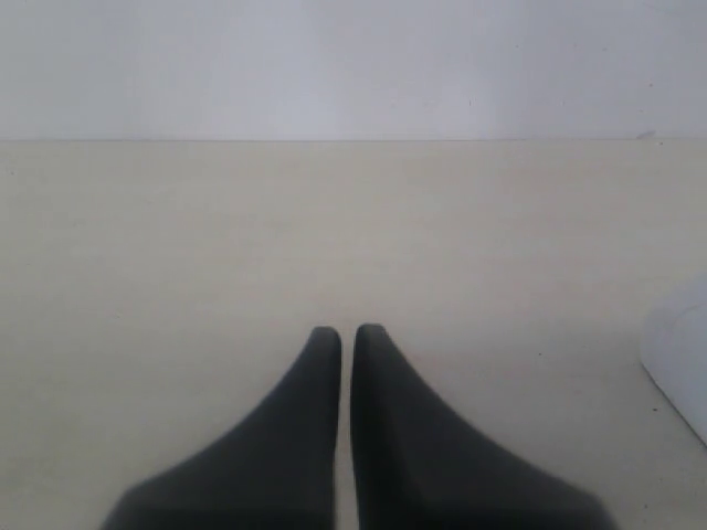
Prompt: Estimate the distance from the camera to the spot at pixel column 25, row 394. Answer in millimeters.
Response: 329

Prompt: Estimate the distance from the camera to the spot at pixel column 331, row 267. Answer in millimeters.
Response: 438

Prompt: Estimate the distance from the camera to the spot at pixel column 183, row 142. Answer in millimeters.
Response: 653

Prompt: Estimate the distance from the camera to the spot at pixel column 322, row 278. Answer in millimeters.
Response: 425

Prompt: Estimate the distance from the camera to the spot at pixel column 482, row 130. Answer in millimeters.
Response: 653

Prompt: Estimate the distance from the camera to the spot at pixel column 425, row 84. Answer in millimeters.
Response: 620

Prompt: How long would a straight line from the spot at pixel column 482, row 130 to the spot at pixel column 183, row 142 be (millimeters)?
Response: 357

